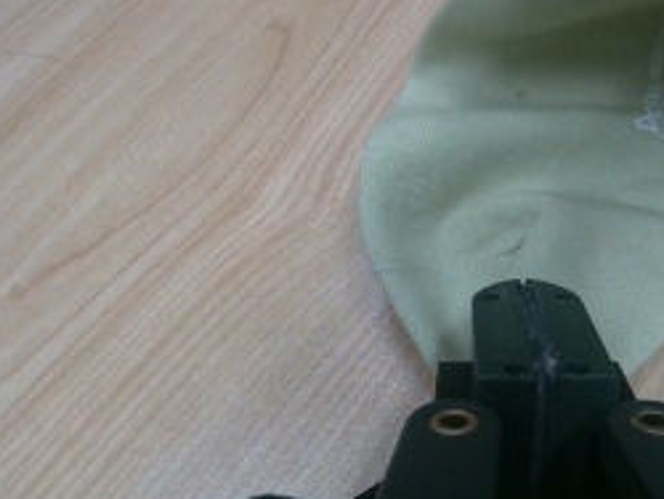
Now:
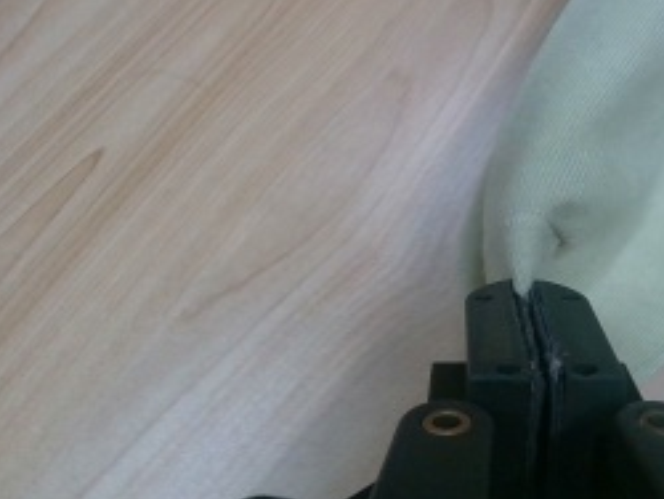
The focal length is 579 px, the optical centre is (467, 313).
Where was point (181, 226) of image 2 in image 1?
[24, 198]
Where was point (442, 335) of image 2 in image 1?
[328, 274]
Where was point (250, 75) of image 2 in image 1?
[117, 45]
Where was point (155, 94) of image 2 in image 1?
[10, 74]
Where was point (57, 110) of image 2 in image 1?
out of view
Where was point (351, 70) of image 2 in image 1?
[228, 26]
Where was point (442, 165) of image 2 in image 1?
[327, 100]
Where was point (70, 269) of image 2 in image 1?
out of view
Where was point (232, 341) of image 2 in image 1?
[71, 312]
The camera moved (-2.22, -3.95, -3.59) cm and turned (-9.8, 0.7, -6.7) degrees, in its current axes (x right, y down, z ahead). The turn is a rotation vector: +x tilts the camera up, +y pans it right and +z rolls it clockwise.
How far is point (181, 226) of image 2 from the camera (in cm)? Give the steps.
In image 1: (24, 198)
Lens distortion: small
Without the rotation = (24, 198) rotated by (9.8, -0.7, 6.7) degrees = (9, 32)
Parallax in y = 32 − 226 = -194 px
Pixels from centre = 32 − 313 = -281 px
Depth = (focal length × move down − pixels from centre × move ahead) ÷ parallax = (579 × (-3.95) − (-281) × (-3.59)) ÷ (-194) = (-2287.05 − 1008.79) ÷ (-194) = -3295.84 ÷ (-194) = 17.0 cm
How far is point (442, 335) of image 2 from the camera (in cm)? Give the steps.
In image 1: (328, 274)
Lens distortion: small
Without the rotation = (328, 274) rotated by (9.8, -0.7, 6.7) degrees = (328, 155)
Parallax in y = 155 − 335 = -180 px
Pixels from centre = 155 − 313 = -158 px
Depth = (focal length × move down − pixels from centre × move ahead) ÷ parallax = (579 × (-3.95) − (-158) × (-3.59)) ÷ (-180) = (-2287.05 − 567.22) ÷ (-180) = -2854.27 ÷ (-180) = 15.9 cm
